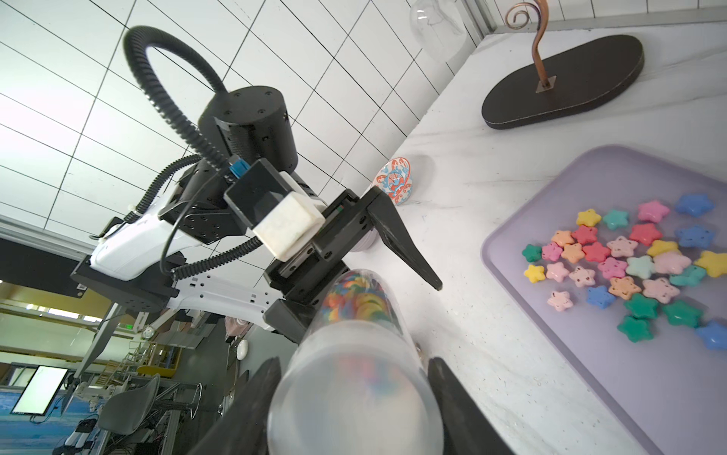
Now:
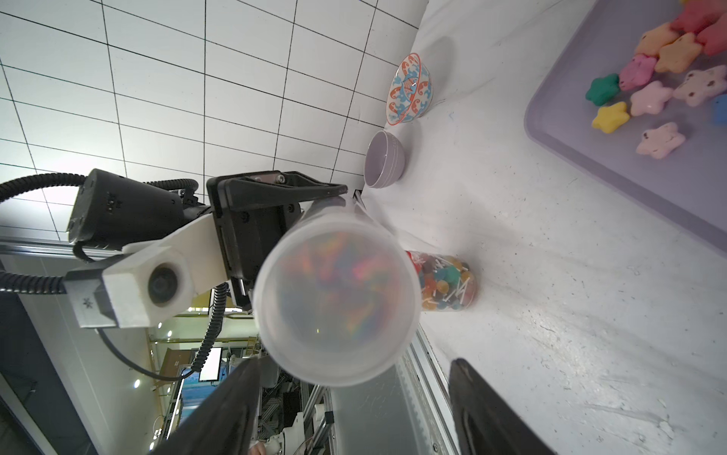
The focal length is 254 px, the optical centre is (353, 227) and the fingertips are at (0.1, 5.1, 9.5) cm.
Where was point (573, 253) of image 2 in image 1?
[500, 358]
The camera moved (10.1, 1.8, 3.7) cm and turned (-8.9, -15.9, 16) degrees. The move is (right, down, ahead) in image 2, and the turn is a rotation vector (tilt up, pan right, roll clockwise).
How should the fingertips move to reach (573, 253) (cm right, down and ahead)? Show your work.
Match in image 1: (500, 358)
Lens distortion: small
Corrected for the turn = (500, 358) rotated by (8.9, 15.9, -16) degrees = (635, 274)
Disparity in x = 635 - 573 = 62 px
Pixels from centre = 635 - 353 = 282 px
Depth = (focal length · move right - pixels from centre · move ahead) / disparity = (254 · 10.1 - 282 · 3.7) / 62 = (2565.4 - 1043.4) / 62 = 1522 / 62 = 24.5 cm
Right of the camera = (x - centre x) · depth / focal length = (573 - 353) · 24.5 / 254 = 21.2 cm
Down from the camera = (y - centre y) · depth / focal length = (253 - 227) · 24.5 / 254 = 2.5 cm
Offset = (right, down, depth) - fingertips = (21.2, 2.5, 24.5) - (0.1, 5.1, 9.5) = (21.1, -2.6, 15.0) cm
Between the fingers? no
